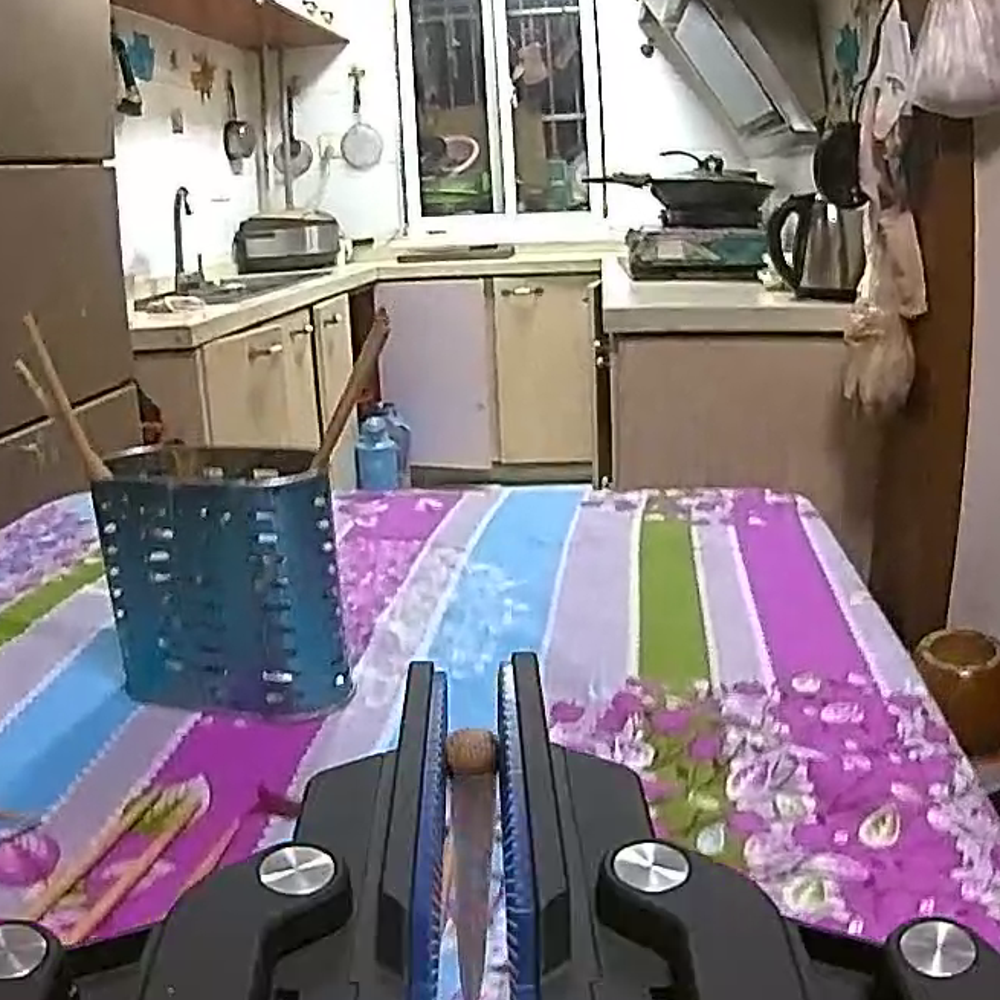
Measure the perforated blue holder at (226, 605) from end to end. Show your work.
True size ~ 16.2 cm
Edges: (206, 447), (235, 714)
Apparent size = sqrt((235 - 206)**2 + (714 - 447)**2) = 269 px
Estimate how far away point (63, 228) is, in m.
1.226
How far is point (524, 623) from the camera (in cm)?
60.9
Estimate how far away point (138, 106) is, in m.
2.587
